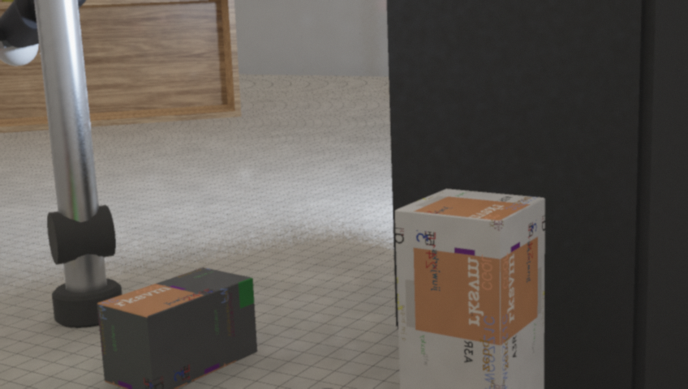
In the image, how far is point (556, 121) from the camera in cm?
71.4

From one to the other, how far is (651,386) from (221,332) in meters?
0.386

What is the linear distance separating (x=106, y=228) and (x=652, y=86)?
597 mm

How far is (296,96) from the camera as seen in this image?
3094mm

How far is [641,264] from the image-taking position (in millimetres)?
662

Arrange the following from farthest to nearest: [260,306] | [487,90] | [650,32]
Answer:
[260,306] → [487,90] → [650,32]

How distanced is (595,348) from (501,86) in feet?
0.710

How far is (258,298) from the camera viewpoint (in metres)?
1.083

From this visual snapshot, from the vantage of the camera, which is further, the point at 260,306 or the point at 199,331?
the point at 260,306

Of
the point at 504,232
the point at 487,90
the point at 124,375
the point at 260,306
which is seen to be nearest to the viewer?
the point at 504,232

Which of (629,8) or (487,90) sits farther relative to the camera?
(487,90)

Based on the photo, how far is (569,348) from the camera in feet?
2.414

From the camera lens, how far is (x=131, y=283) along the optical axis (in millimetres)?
1160

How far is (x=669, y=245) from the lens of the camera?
2.175ft

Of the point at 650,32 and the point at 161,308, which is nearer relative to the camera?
the point at 650,32

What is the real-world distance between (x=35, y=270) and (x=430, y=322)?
0.760m

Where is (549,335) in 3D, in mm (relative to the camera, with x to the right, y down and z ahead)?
(162, 111, 755)

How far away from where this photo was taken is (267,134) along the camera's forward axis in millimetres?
2318

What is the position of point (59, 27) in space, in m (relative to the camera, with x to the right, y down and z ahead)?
(-0.285, -0.167, 0.964)

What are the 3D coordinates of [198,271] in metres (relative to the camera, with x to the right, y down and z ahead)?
(-0.142, 0.075, 0.935)

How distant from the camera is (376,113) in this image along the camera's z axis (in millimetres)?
2623

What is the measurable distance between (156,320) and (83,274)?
225mm

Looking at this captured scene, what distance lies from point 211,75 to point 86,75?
1.150 ft
